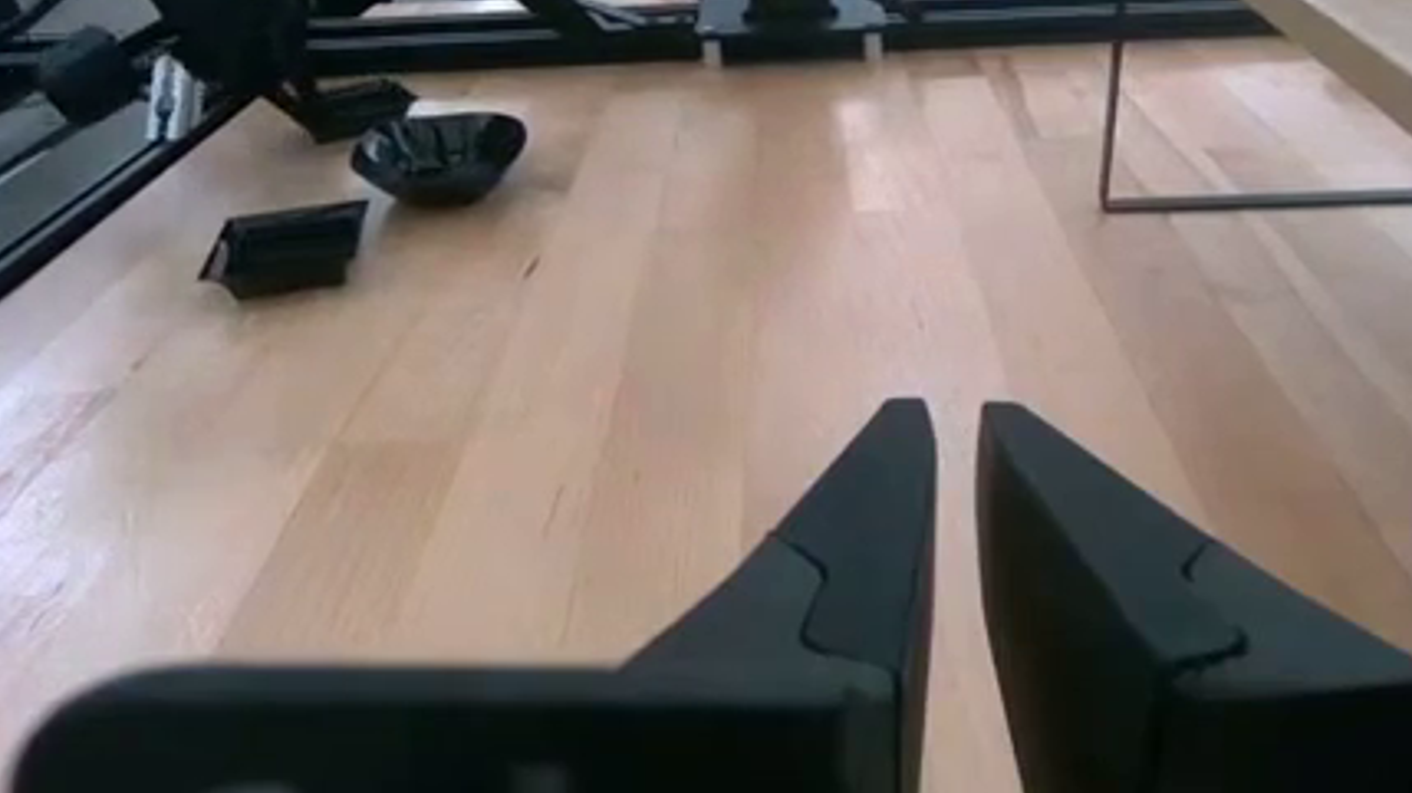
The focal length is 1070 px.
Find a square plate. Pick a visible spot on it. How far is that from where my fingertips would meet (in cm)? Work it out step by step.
Where the fingertips would meet: pixel (956, 481), depth ≈ 10.9 cm
Square plate: pixel (291, 241), depth ≈ 49.4 cm
Ahead = object depth - fingertip depth = 49.4 - 10.9 = 38.5 cm
Right of the fingertips ≈ -27.1 cm
Down from the fingertips ≈ -4.5 cm
Distance = √(ahead² + right² + down²) = √(38.5² + (-27.1)² + (-4.5)²) = 47.3 cm
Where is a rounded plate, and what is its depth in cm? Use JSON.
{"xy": [439, 153], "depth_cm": 56.8}
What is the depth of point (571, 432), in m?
0.384
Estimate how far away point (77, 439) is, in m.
0.390
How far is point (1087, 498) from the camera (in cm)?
8.3
